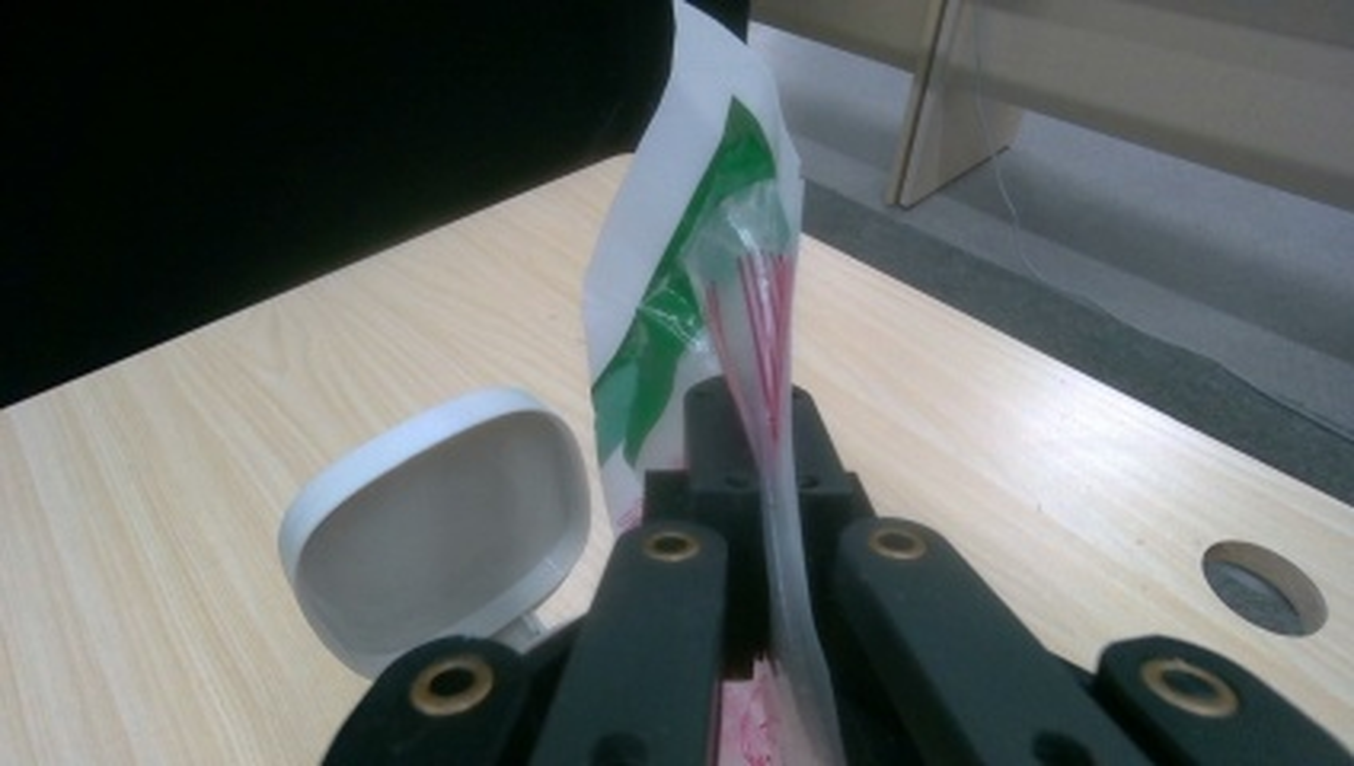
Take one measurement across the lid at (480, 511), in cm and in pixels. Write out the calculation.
True size ≈ 7.5 cm
Endpoints: (299, 602), (581, 461)
Apparent size = √((581 - 299)² + (602 - 461)²) = 315 px
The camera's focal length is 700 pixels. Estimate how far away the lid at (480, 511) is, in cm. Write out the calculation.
Distance from the camera = focal length × true size / apparent size = 700 × 7.5 / 315 = 16.7 cm
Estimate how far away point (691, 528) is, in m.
0.07
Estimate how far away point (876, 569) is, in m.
0.07
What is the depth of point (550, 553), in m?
0.21
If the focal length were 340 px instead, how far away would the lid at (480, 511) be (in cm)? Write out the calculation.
Distance from the camera = focal length × true size / apparent size = 340 × 7.5 / 315 = 8.1 cm
